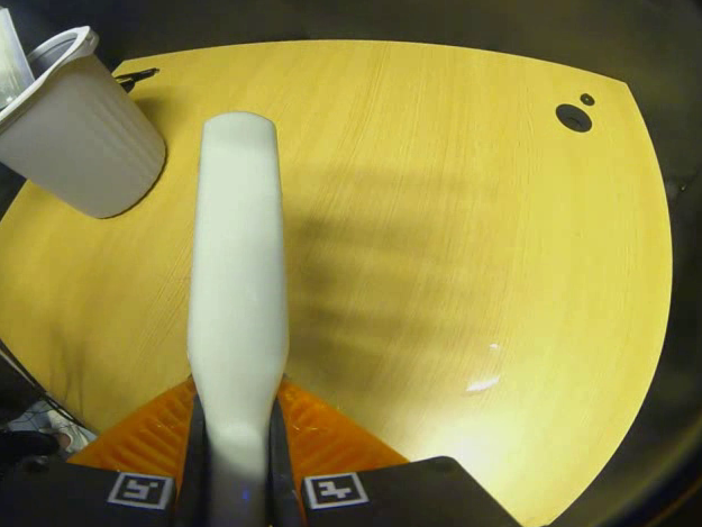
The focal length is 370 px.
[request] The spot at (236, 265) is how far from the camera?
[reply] 114 mm
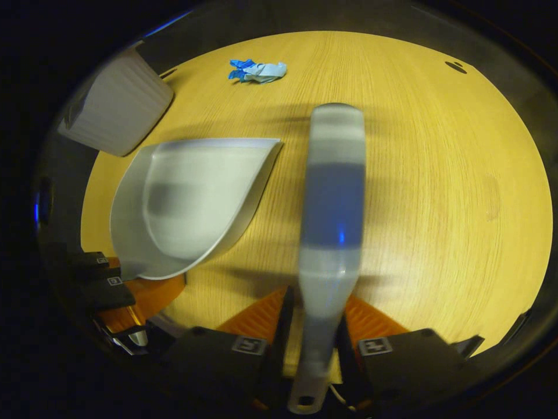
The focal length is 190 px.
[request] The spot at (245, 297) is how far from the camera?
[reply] 166 mm
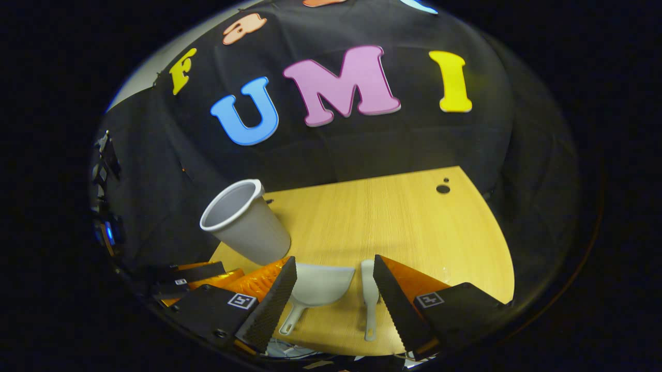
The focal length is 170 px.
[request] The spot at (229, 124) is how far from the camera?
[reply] 571 mm
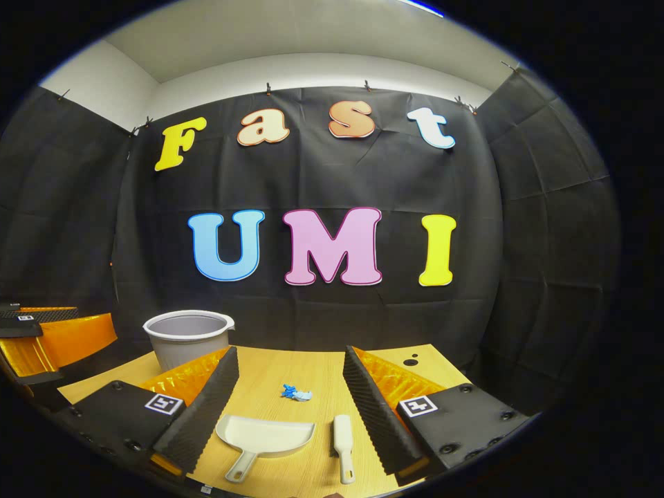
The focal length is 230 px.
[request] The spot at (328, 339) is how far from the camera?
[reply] 835 mm
